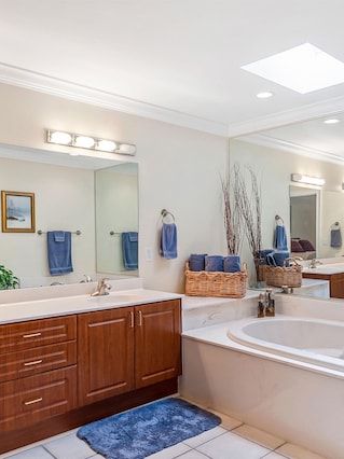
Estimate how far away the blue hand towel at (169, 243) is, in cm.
359.6
